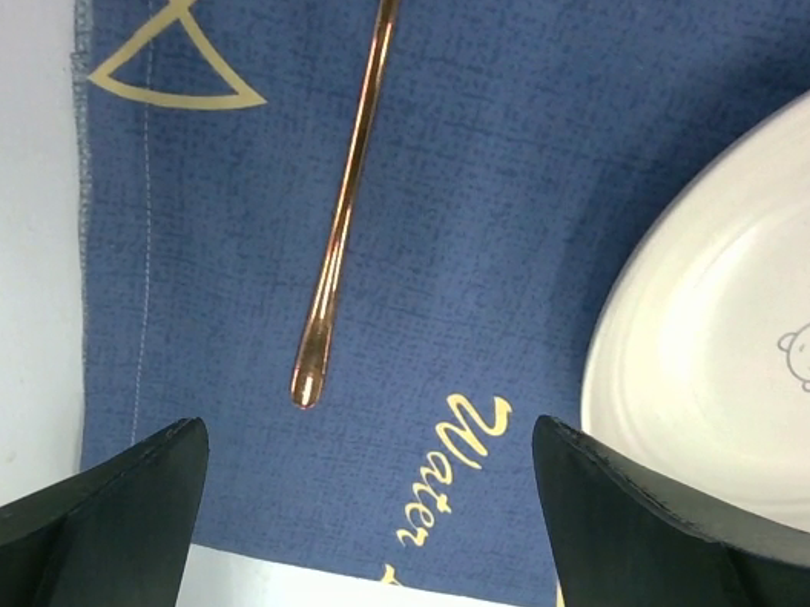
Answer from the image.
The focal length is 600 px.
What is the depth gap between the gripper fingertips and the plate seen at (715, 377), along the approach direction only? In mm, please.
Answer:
53
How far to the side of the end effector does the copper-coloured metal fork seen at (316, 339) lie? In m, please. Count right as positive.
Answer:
-0.019
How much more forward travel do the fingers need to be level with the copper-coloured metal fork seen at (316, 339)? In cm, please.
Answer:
6.4
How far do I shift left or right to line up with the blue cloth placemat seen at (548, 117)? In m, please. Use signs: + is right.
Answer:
+0.053
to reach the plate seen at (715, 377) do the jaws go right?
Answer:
yes
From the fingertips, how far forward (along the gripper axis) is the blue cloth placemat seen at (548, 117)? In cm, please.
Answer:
8.7
